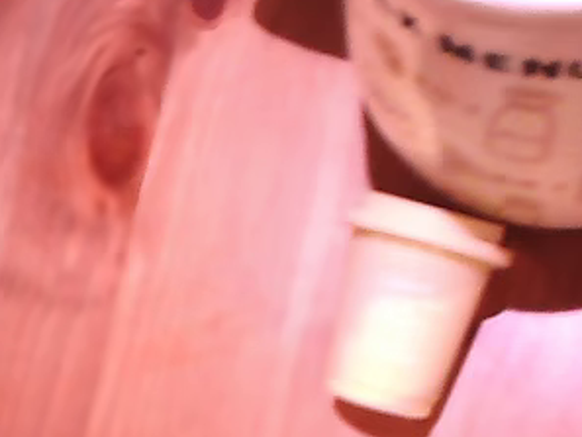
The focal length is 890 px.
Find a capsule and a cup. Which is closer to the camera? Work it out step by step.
Capsule: at (412, 306), depth ≈ 18.2 cm
Cup: at (569, 55), depth ≈ 12.9 cm
Compare the depths: 12.9 < 18.2
Closer: cup
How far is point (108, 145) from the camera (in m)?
0.245
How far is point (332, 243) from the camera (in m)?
0.220
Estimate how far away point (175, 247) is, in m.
0.233
